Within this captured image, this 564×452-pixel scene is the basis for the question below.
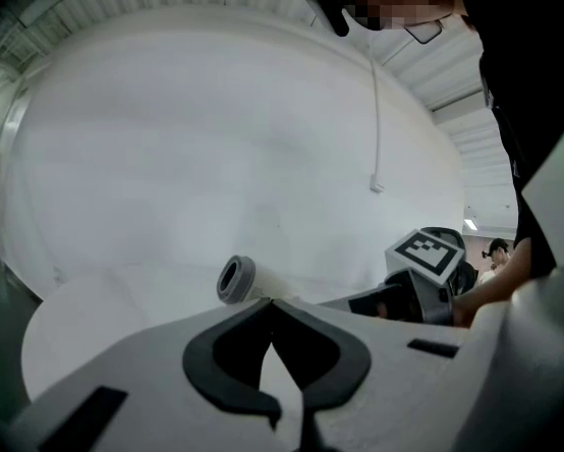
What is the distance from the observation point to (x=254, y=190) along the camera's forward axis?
66.0 cm

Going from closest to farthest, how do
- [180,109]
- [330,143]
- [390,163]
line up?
[180,109], [330,143], [390,163]

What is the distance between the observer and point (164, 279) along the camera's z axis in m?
0.522

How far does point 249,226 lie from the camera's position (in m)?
0.661

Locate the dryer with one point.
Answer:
(236,278)

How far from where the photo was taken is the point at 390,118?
0.898 m

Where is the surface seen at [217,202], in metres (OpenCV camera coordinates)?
(-0.276, -0.103, 0.619)

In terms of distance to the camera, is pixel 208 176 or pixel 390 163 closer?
pixel 208 176

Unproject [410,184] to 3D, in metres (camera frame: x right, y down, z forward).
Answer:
(0.973, -0.307, 0.966)

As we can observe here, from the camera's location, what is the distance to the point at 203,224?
607 millimetres

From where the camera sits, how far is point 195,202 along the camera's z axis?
0.594 meters

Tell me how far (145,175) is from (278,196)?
0.624 meters

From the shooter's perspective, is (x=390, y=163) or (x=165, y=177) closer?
(x=165, y=177)

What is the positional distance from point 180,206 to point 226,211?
0.666 ft

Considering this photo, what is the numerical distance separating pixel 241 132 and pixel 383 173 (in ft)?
2.857

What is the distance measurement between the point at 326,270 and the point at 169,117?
1.092 m

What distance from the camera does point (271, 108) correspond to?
660 mm

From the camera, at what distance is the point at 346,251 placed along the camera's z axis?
0.805 meters
